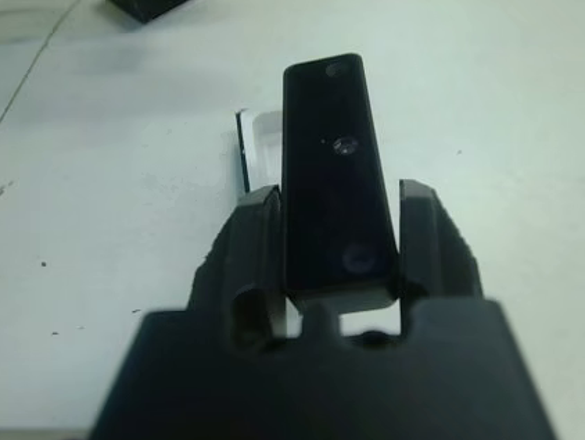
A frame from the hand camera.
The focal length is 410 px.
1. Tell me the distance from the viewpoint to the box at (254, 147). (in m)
0.224 metres
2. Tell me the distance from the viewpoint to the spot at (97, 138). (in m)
0.267 metres
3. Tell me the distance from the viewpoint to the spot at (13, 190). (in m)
0.252 metres
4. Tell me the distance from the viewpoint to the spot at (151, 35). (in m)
0.317 metres
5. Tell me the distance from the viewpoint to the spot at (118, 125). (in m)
0.271 metres
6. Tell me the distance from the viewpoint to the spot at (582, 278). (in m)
0.193 metres
